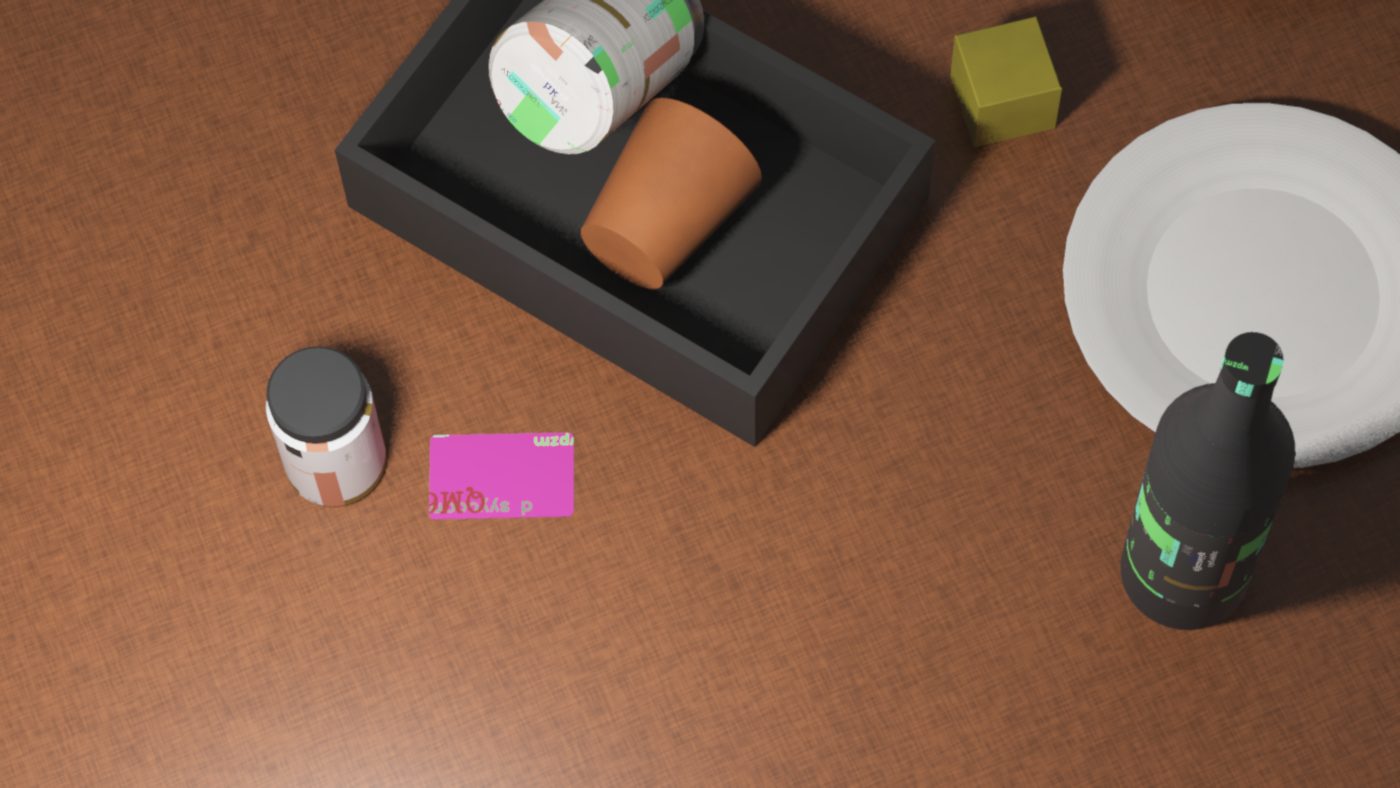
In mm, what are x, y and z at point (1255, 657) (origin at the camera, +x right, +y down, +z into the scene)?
(324, 154, 1966)

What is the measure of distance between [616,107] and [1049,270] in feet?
0.966

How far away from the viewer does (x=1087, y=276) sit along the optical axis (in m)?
2.050

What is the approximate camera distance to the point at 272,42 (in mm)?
2142

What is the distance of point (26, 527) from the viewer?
2010 mm

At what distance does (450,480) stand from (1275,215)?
1.747 ft

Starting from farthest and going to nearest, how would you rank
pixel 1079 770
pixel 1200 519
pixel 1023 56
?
pixel 1023 56
pixel 1079 770
pixel 1200 519

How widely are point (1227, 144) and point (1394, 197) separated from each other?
0.350 ft

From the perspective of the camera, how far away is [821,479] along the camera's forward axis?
2015 mm

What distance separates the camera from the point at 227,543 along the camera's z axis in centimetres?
200.4

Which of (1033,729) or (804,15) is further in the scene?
(804,15)

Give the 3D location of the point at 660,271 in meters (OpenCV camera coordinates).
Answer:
(-0.024, -0.073, 2.012)

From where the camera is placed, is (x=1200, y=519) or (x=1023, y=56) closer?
(x=1200, y=519)

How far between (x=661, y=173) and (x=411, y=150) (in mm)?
186

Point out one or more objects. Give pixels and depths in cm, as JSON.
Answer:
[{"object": "block", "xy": [1005, 81], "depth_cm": 206.3}, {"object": "cup", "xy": [668, 192], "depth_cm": 200.6}]

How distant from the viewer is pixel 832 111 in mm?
2047

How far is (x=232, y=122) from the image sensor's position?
6.951 ft

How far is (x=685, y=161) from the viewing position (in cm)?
201.1
